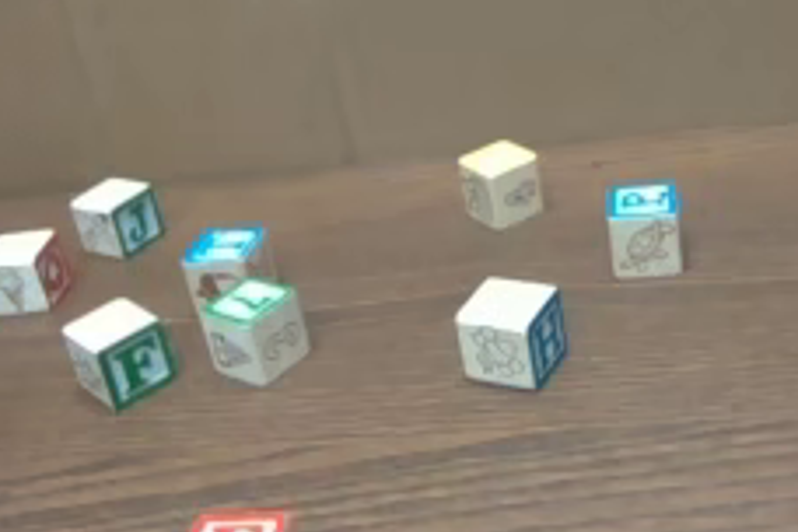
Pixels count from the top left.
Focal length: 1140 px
Compute the norm of the vector from the top cube located at (113, 211) to the green-faced cube located at (113, 337). Report lengths in meters.
0.130 metres

As seen in the photo, which lies farther from the camera: the top cube located at (113, 211) or the green-faced cube located at (113, 337)?
the top cube

Looking at the picture, what's the actual width of the green-faced cube located at (113, 337)? Report lengths in meters.
0.039 metres

